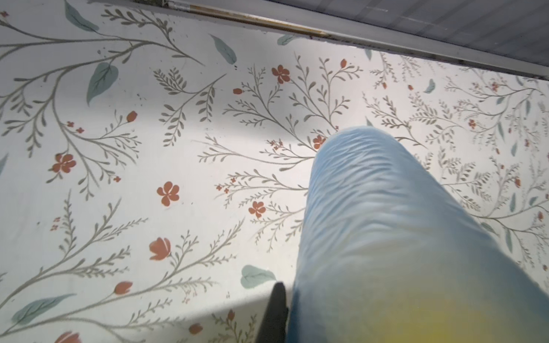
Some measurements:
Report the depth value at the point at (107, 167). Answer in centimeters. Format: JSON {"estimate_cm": 19.4}
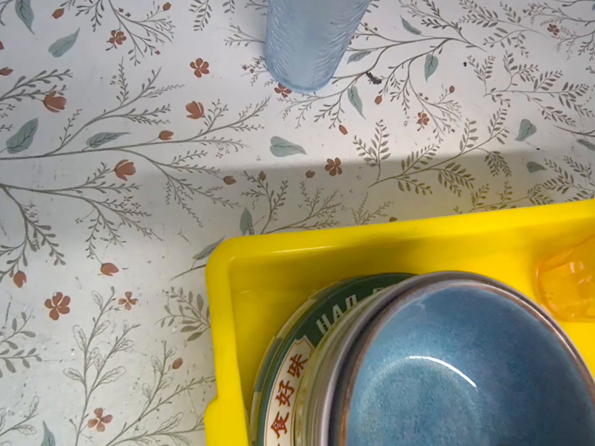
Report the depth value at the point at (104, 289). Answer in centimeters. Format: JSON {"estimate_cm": 29.1}
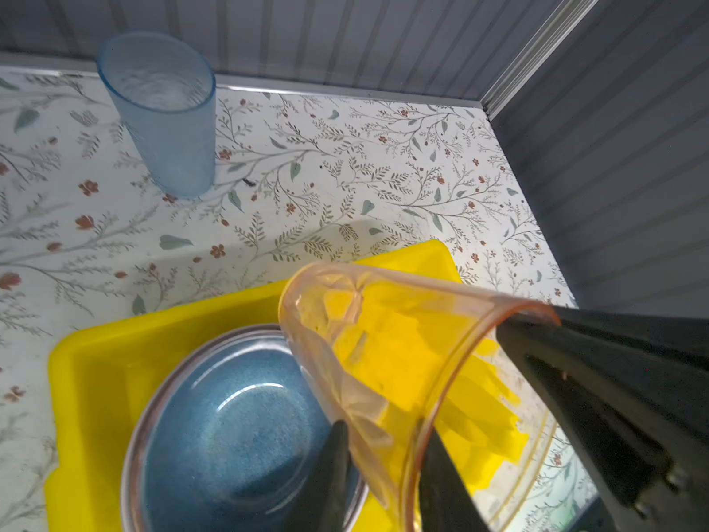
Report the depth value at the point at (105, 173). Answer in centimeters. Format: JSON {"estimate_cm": 36.4}
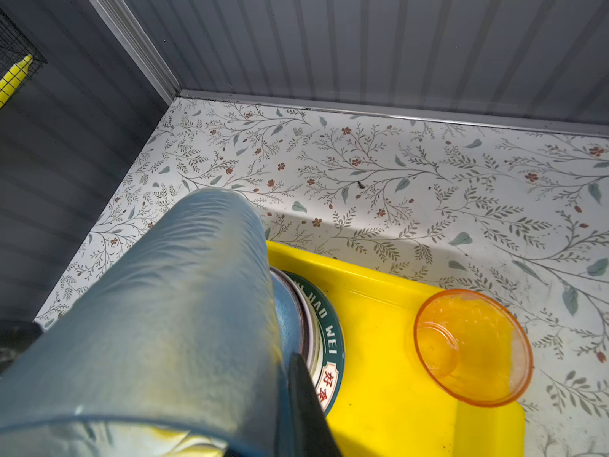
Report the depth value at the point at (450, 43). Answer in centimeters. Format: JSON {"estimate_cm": 41.2}
